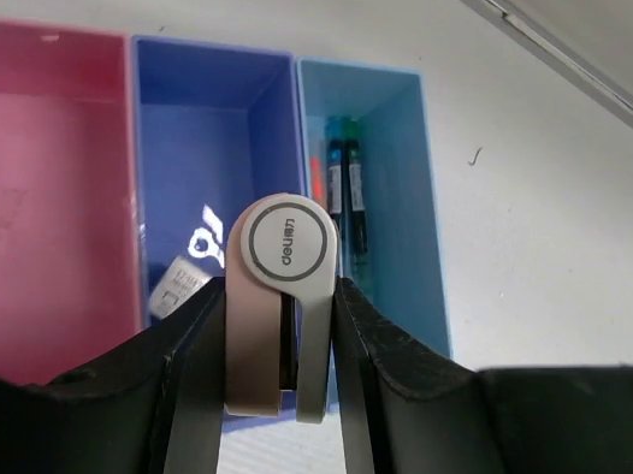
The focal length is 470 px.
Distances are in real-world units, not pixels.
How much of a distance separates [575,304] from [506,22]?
0.242 m

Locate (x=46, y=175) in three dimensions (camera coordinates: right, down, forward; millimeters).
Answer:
(-137, -31, 232)

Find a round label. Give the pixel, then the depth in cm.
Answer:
[287,241], 12.6 cm

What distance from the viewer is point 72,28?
182 mm

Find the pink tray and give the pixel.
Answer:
(19,181)

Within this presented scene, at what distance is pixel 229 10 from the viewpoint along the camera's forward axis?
0.960 feet

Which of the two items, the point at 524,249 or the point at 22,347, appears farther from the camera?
the point at 524,249

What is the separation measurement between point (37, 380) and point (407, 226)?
20.4 centimetres

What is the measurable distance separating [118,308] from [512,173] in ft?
0.988

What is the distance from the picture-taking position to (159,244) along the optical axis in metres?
0.250

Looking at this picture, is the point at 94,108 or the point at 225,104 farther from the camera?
the point at 225,104

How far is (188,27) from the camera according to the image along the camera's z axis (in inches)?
11.01

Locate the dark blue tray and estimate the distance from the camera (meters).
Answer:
(212, 120), 0.270 meters

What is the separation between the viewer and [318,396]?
0.424 feet

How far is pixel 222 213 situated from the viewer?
267 millimetres

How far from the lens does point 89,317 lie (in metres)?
0.232

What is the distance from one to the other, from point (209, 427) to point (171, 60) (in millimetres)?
169

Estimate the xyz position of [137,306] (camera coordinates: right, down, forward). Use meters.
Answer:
(-0.070, 0.027, 0.181)

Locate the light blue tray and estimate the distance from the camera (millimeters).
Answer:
[392,156], 275 millimeters

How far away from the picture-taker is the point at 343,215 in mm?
291

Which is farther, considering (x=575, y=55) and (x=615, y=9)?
(x=575, y=55)
